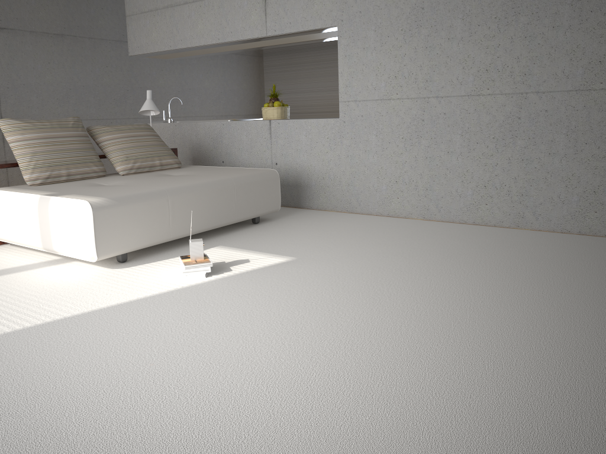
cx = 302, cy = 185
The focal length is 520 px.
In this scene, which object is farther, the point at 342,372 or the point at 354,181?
the point at 354,181

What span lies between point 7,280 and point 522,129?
4.18 metres

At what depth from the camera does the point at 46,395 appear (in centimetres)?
206

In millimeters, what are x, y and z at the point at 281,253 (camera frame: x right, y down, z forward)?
(-163, 530, 4067)

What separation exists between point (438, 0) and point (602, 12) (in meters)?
1.35

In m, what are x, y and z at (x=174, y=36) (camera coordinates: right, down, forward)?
(-1.68, -1.94, 6.83)

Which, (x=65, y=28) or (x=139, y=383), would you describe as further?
(x=65, y=28)

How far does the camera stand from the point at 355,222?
5.12 m

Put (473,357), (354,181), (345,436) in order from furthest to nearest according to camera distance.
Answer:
(354,181)
(473,357)
(345,436)

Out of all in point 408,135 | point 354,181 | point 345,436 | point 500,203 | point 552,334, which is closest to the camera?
point 345,436

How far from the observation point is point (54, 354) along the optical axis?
242 centimetres

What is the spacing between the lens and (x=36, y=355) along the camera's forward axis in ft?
7.93

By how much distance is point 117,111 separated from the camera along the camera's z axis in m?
8.32

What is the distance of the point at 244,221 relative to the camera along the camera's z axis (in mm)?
5349

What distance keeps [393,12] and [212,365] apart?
3916 millimetres

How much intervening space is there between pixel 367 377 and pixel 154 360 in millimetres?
945

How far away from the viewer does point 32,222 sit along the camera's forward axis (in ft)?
13.3

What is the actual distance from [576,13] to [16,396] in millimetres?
4496

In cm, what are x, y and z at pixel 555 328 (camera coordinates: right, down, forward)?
(122, 69, 253)

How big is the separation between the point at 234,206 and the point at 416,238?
64.9 inches

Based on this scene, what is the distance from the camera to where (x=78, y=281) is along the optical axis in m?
3.52

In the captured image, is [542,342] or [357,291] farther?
[357,291]

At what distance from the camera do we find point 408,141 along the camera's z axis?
5134 mm
